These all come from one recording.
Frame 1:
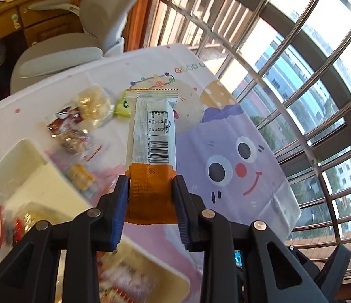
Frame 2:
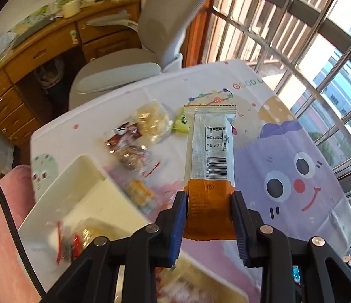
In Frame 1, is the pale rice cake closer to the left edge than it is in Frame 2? yes
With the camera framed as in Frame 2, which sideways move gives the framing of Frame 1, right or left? right
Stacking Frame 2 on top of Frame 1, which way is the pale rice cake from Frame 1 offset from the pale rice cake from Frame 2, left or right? left
